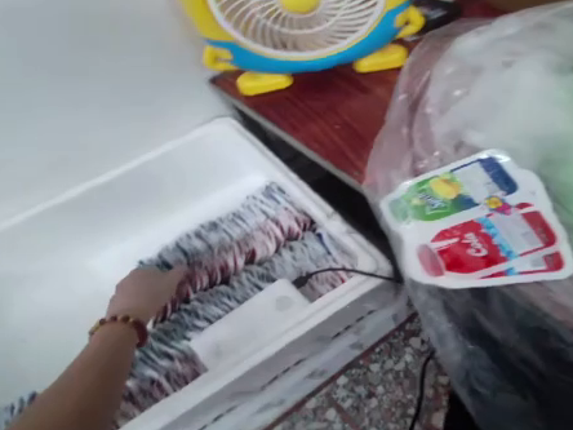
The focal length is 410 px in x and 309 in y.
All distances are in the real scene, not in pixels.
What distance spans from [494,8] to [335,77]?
294 mm

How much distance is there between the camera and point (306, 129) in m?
0.477

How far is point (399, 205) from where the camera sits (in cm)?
38.5

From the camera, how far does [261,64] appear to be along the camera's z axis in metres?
0.471

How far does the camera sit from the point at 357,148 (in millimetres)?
446

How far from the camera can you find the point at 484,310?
14.31 inches

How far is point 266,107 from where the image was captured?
511mm

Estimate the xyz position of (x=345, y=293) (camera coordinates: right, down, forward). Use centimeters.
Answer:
(6.8, 11.1, 47.5)

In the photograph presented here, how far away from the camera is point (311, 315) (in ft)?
1.568

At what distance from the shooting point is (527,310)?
12.85 inches

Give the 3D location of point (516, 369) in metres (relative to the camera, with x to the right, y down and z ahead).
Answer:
(0.194, 0.168, 0.355)

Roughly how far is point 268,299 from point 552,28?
0.508 metres

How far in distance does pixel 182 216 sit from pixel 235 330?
288mm

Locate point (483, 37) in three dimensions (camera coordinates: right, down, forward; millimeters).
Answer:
(173, -205, 307)

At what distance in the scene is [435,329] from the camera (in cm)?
34.6
